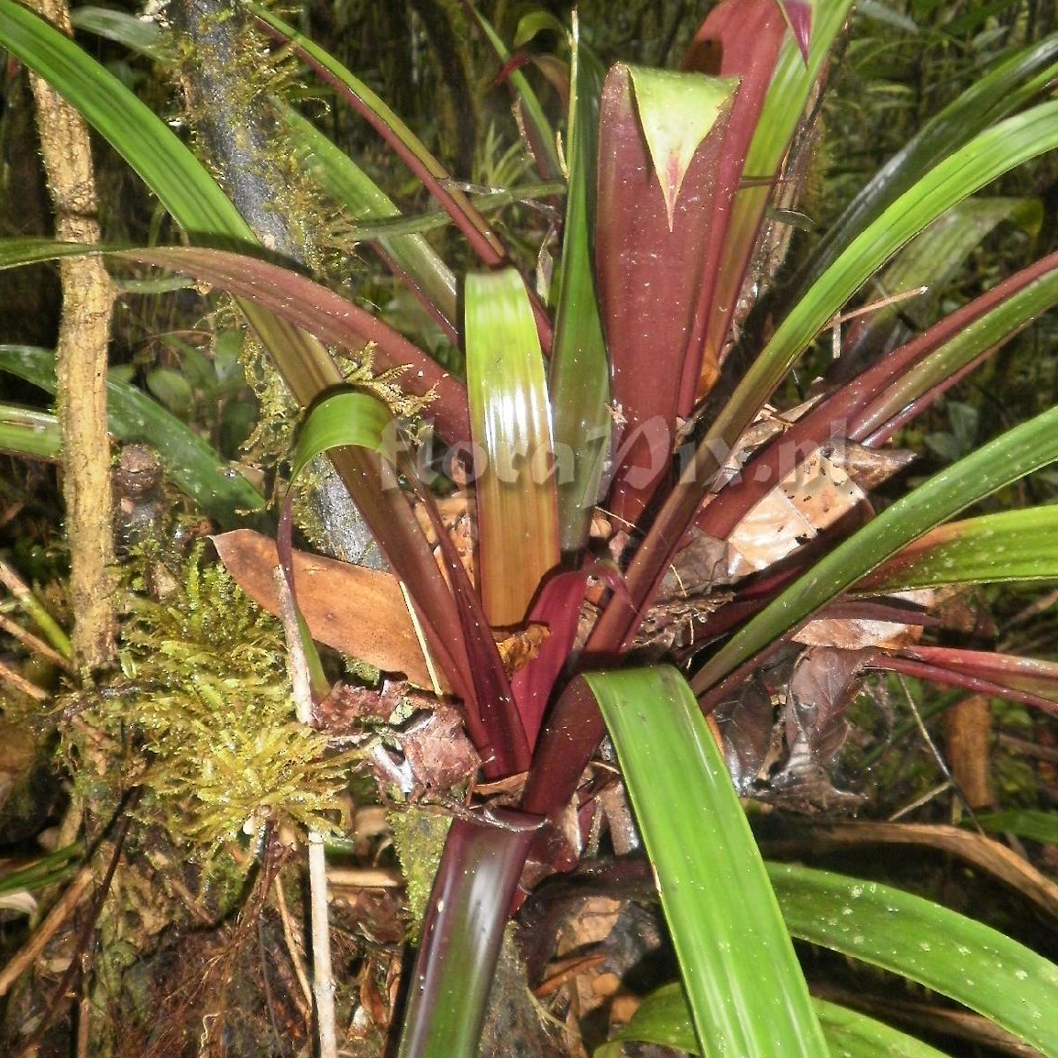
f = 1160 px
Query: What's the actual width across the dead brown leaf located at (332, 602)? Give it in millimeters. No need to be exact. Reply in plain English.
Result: Around 41 mm across.
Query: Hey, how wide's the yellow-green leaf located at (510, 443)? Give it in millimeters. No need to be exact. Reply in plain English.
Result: Something like 34 mm.
